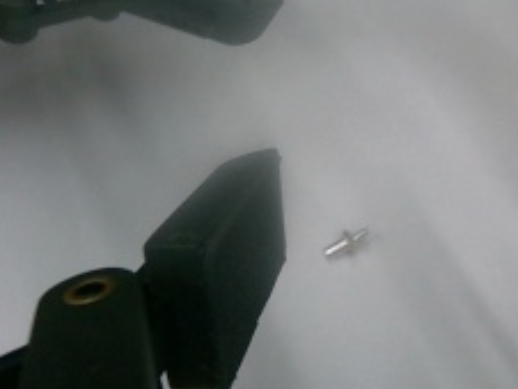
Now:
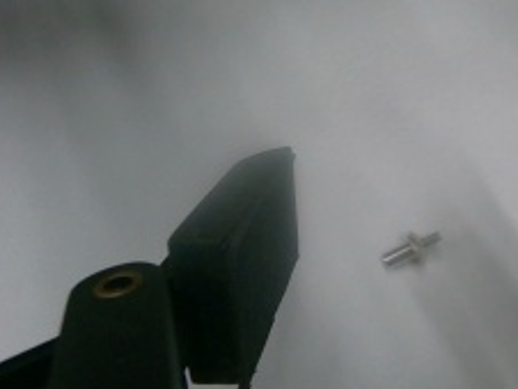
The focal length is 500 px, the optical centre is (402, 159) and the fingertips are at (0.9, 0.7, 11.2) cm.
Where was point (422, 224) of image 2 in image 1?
[356, 222]
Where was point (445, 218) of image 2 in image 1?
[376, 217]
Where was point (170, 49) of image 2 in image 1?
[158, 97]
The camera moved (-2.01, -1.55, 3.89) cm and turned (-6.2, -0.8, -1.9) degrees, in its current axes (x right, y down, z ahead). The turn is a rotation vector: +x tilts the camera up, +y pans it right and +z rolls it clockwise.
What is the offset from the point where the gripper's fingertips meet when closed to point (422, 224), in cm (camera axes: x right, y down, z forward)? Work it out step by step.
Same point in image 1: (356, 222)
Lens distortion: small
With the camera's turn undone = (356, 222) rotated by (6.2, 0.8, 1.9) degrees = (362, 166)
Parallax in x = 362 - 422 = -60 px
Pixels from centre = 362 - 402 = -40 px
Depth = (focal length * move right - pixels from centre * move ahead) / parallax = (500 * (-2.01) - (-40) * 3.89) / (-60) = (-1005 - (-155.6)) / (-60) = -849.4 / (-60) = 14.2 cm
Right of the camera = (x - centre x) * depth / focal length = (422 - 402) * 14.2 / 500 = 0.6 cm
Down from the camera = (y - centre y) * depth / focal length = (224 - 159) * 14.2 / 500 = 1.8 cm
Offset = (right, down, depth) - fingertips = (0.6, 1.8, 14.2) - (0.9, 0.7, 11.2) = (-0.3, 1.1, 3.0) cm
Between the fingers? no
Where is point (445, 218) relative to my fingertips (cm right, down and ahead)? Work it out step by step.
Same point in image 1: (376, 217)
Lens distortion: small
With the camera's turn undone = (376, 217) rotated by (6.2, 0.8, 1.9) degrees = (382, 162)
Parallax in x = 382 - 445 = -63 px
Pixels from centre = 382 - 402 = -20 px
Depth = (focal length * move right - pixels from centre * move ahead) / parallax = (500 * (-2.01) - (-20) * 3.89) / (-63) = (-1005 - (-77.8)) / (-63) = -927.2 / (-63) = 14.7 cm
Right of the camera = (x - centre x) * depth / focal length = (445 - 402) * 14.7 / 500 = 1.3 cm
Down from the camera = (y - centre y) * depth / focal length = (218 - 159) * 14.7 / 500 = 1.7 cm
Offset = (right, down, depth) - fingertips = (1.3, 1.7, 14.7) - (0.9, 0.7, 11.2) = (0.4, 1.0, 3.5) cm
Between the fingers? no
